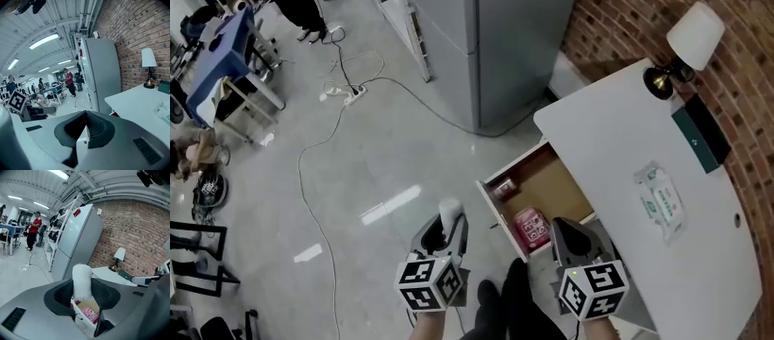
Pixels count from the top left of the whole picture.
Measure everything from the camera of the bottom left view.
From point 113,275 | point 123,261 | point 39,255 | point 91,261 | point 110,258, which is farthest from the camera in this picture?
point 39,255

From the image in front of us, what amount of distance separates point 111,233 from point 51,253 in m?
1.949

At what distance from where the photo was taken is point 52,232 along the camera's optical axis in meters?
1.419

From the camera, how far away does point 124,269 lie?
751 mm

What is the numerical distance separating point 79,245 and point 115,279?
63.2cm

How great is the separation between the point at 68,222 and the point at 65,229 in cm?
13.8

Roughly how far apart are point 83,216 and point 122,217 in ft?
3.052

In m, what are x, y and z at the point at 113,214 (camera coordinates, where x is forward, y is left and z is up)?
(0.967, -0.717, 1.009)

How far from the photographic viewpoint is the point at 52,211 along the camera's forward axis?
2.705 metres

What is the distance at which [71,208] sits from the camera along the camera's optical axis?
840 millimetres

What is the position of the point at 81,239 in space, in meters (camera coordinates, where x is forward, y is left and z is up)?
(0.700, 0.053, 0.228)

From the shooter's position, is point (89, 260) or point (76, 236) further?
point (89, 260)

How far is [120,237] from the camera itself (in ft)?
2.827

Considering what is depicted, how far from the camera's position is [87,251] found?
0.947 meters

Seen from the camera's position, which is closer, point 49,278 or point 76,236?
point 76,236

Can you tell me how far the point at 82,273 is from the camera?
9.0 centimetres

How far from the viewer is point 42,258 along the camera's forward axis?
144.3 centimetres
